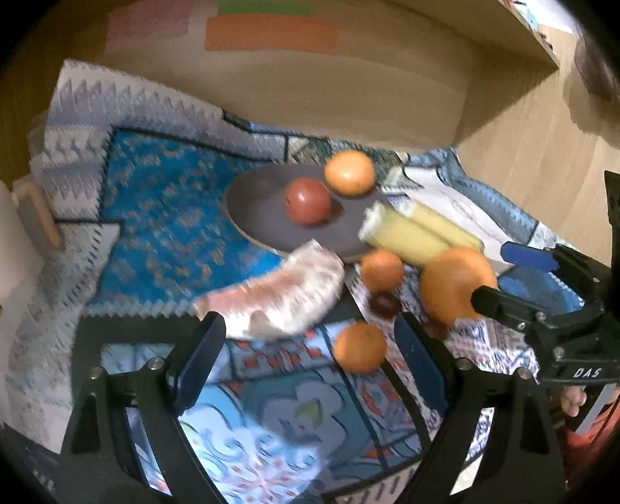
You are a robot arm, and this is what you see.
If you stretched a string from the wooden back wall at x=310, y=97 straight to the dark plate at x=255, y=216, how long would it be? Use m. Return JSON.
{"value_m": 0.239}
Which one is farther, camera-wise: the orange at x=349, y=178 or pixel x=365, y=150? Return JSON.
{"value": "pixel x=365, y=150"}
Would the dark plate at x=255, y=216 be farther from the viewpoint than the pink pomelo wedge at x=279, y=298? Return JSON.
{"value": true}
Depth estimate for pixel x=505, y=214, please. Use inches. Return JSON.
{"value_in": 13.2}
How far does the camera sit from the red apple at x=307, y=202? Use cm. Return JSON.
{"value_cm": 22.3}
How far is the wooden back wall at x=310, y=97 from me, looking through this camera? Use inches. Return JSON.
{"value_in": 13.0}
